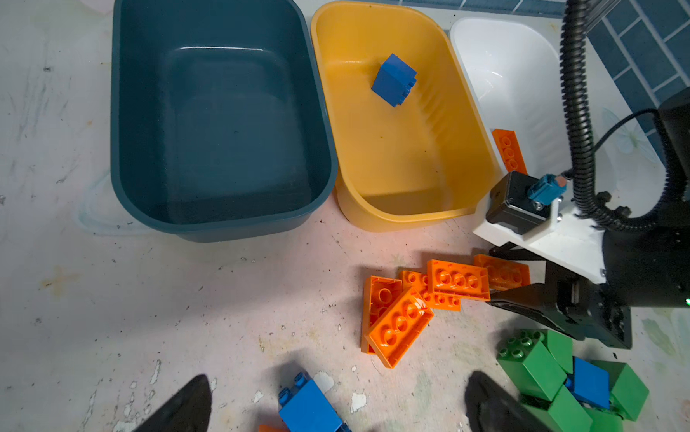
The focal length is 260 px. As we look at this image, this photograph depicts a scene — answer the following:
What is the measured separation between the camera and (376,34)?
0.333m

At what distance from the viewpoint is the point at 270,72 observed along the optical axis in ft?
1.043

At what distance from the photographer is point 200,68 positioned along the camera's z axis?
0.977 feet

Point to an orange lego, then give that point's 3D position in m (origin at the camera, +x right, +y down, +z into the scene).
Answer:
(508, 150), at (0.211, -0.077, 0.348)

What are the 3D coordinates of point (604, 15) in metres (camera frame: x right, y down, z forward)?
(0.504, -0.363, 0.547)

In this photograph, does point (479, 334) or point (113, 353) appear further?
point (479, 334)

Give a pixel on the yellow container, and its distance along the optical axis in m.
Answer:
(397, 167), 0.317 m

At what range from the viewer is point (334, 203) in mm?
283

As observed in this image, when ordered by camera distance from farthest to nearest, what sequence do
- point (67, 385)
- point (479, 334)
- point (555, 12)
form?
point (555, 12)
point (479, 334)
point (67, 385)

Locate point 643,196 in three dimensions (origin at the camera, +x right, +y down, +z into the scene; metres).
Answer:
(0.474, -0.028, 0.431)

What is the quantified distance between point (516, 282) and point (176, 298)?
13.01 inches

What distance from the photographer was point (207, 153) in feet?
0.873

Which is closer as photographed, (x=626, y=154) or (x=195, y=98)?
(x=195, y=98)

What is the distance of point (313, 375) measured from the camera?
223mm

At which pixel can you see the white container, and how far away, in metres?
(499, 71), 0.397 metres

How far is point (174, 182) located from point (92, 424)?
0.186m

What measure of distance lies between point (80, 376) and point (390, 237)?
0.926ft

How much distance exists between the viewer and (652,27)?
49.3cm

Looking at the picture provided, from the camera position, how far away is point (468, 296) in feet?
0.876

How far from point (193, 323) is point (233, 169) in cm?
14.0

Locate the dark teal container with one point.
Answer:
[217, 228]

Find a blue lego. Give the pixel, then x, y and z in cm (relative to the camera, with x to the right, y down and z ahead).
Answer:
(313, 415), at (-2.4, 13.9, 18.7)
